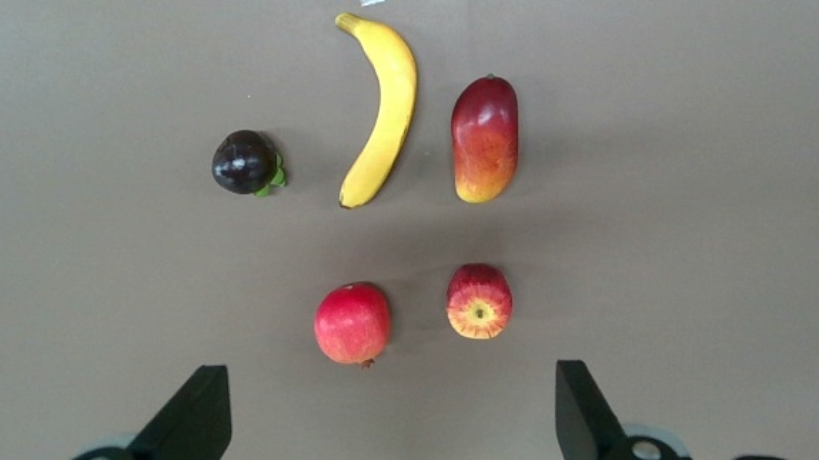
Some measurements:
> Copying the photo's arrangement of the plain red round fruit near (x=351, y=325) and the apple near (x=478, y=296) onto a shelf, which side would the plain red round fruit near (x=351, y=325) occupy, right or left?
Left.
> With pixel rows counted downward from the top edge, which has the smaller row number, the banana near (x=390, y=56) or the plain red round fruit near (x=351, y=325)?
The banana.
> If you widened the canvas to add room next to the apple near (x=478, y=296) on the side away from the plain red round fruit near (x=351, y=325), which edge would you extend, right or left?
Right.
